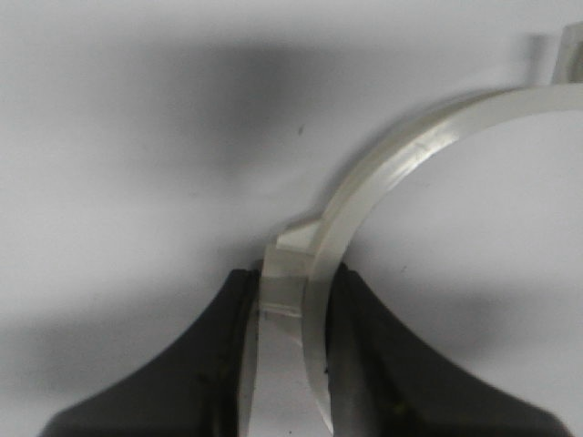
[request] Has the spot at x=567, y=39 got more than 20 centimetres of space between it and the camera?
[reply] no
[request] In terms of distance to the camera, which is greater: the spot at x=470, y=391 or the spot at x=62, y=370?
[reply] the spot at x=62, y=370
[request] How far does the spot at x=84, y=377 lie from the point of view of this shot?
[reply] 12.6 centimetres
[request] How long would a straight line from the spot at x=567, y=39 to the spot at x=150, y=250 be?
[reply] 12.7 centimetres
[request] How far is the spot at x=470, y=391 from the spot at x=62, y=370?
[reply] 10.8 centimetres
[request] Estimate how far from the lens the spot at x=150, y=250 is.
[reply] 12.3 centimetres
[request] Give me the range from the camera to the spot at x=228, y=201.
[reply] 12.5 centimetres
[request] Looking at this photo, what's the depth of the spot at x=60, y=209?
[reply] 11.7 centimetres
